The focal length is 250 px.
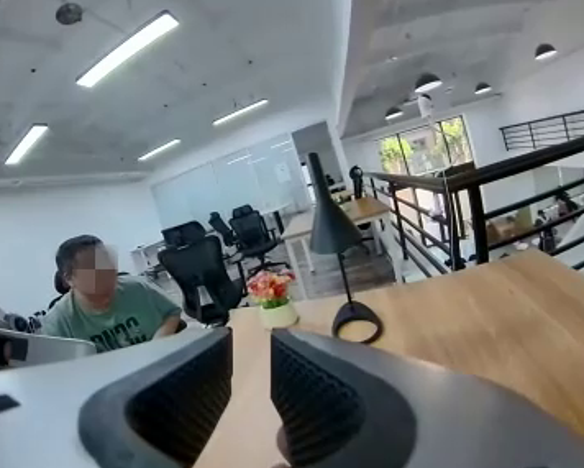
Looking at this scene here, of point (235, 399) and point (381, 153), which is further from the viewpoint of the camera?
point (381, 153)

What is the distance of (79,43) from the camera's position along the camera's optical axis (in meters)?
1.740

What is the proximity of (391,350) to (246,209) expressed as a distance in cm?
350.4

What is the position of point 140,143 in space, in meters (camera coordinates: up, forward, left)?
(2.228, 5.155, 3.745)

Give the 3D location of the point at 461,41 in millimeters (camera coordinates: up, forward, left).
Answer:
(3650, 3650, -3529)

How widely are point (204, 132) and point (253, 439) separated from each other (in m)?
6.071

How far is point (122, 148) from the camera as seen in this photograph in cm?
493.1

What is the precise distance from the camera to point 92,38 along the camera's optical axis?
1.786 metres

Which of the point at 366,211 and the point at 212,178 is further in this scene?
the point at 212,178

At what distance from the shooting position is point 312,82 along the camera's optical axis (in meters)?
4.914

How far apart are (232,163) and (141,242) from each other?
117.58 inches

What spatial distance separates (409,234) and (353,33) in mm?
1804

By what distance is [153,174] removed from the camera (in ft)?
18.445

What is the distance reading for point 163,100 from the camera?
4017 mm

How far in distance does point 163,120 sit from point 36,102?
290.8cm

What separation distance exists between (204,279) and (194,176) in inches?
174.51

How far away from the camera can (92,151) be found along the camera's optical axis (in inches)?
167.49

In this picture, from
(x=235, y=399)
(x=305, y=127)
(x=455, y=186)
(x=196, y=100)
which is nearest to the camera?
(x=235, y=399)

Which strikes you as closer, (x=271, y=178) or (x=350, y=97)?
(x=350, y=97)

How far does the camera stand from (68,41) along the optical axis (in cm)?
161.5

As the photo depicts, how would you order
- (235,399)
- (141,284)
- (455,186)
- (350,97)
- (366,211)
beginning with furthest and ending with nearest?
(350,97), (366,211), (455,186), (141,284), (235,399)

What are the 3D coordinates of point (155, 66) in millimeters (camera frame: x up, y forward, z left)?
(2578, 2918, 2052)

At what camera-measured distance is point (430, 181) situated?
1.322 m
